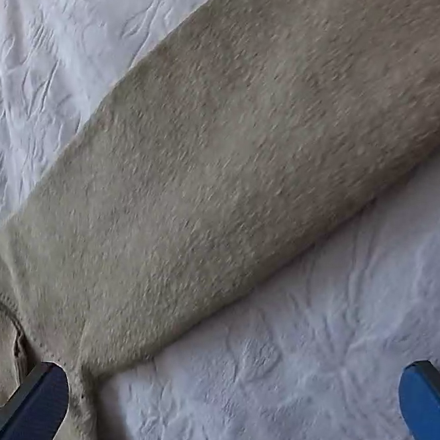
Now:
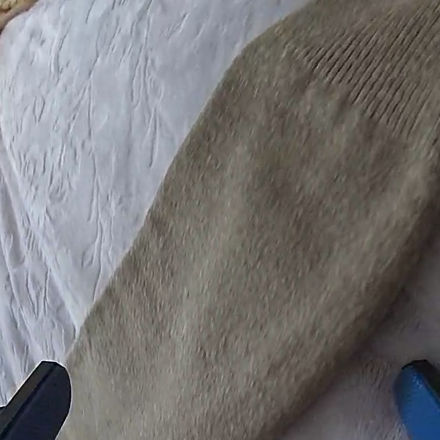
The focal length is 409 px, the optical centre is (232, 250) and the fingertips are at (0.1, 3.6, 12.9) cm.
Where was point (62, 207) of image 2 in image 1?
out of view
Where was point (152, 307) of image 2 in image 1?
[231, 51]
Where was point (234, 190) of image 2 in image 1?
out of view
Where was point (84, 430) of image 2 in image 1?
[69, 237]
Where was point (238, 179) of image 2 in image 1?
out of view
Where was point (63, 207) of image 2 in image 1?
out of view
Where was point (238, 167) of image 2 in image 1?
out of view
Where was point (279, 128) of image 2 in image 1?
out of view
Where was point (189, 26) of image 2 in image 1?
out of view
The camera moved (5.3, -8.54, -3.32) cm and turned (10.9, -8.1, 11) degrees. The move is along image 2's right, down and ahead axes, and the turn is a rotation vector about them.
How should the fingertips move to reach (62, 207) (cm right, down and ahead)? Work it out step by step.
Same point in image 1: out of view, so can't triangulate
Depth ≈ 30.9 cm
Right of the camera ≈ -13.8 cm
Down from the camera ≈ -3.5 cm
From the fingertips = (right, down, depth) - fingertips = (-13.8, -3.5, 30.9) - (0.1, 3.6, 12.9) = (-13.9, -7.1, 18.0) cm
Would closing now pinch that exact spot? no
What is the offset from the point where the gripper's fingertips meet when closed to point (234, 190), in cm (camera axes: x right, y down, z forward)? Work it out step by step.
Same point in image 1: out of view, so can't triangulate
Depth ≈ 15.5 cm
Right of the camera = (x - centre x) × depth / focal length = (234 - 232) × 15.5 / 409 = 0.1 cm
Down from the camera = (y - centre y) × depth / focal length = (190 - 250) × 15.5 / 409 = -2.3 cm
From the fingertips = (right, down, depth) - fingertips = (0.1, -2.3, 15.5) - (0.1, 3.6, 12.9) = (0.0, -5.9, 2.6) cm
Would closing now pinch that exact spot? no
